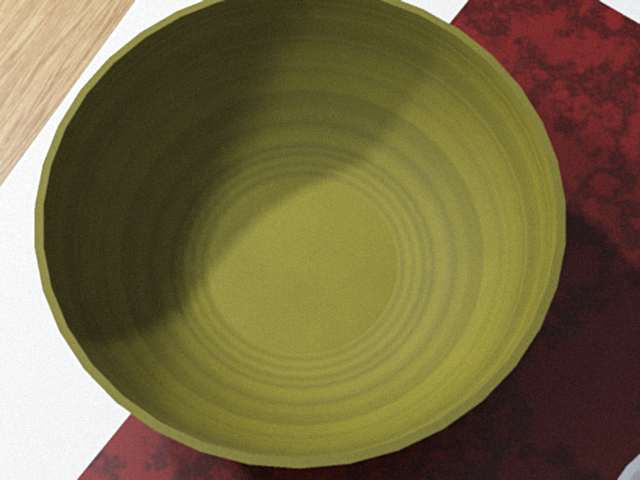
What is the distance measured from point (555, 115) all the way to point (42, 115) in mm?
813

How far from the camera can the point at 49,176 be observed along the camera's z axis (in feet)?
1.283

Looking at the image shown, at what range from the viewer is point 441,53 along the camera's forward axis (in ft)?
1.384

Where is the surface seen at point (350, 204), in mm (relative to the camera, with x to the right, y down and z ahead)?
(12, -14, 444)

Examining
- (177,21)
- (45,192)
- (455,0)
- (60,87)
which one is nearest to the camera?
(45,192)

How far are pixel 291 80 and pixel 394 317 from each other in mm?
99

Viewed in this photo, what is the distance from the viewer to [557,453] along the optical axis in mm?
411

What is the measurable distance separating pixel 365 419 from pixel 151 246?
0.339ft

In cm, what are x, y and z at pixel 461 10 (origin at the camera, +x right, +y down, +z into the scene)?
(5.9, -9.5, 48.3)

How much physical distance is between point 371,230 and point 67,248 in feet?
0.373

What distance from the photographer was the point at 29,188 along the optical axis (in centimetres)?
45.2

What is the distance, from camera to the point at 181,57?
0.428 meters

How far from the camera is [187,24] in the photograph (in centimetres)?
41.9

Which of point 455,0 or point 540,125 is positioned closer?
point 540,125

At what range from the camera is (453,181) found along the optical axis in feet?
1.423

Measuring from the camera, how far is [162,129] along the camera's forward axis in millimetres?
435

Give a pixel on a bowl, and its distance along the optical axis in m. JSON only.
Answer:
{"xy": [299, 227], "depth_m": 0.441}

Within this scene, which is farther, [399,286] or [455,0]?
[455,0]
